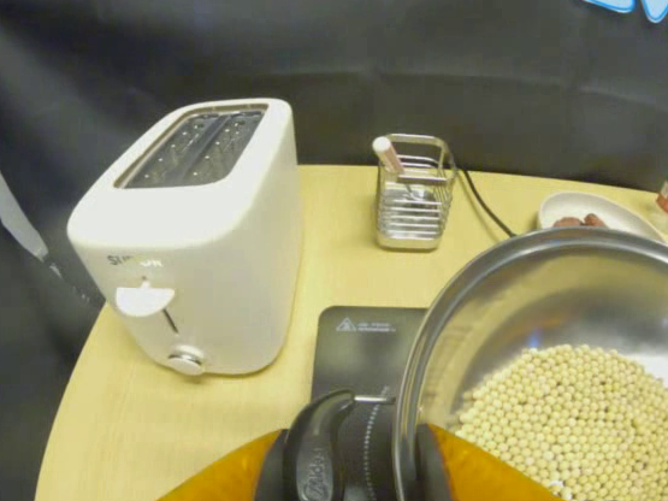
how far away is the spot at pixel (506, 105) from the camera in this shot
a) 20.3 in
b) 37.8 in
a
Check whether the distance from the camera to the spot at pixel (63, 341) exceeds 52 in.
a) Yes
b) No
b
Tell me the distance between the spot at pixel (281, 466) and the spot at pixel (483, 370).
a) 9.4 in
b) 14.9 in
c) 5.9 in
c
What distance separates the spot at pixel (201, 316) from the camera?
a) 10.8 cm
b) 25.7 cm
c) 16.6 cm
b
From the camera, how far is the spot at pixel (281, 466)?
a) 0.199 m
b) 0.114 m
b
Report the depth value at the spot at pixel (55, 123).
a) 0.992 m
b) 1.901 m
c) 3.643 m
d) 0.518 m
d
